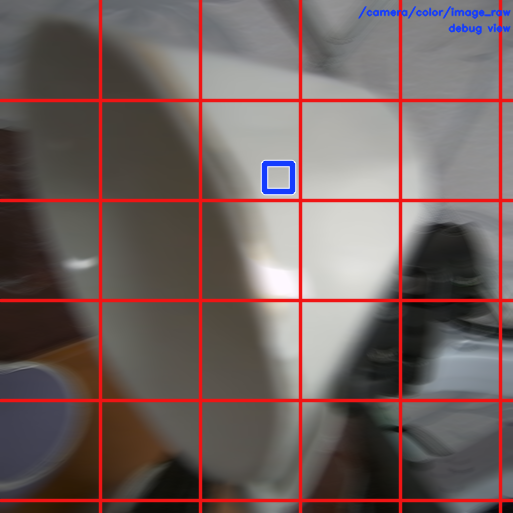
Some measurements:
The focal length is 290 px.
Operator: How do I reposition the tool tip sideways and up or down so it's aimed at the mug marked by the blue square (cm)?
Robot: left 0.1, up 7.8
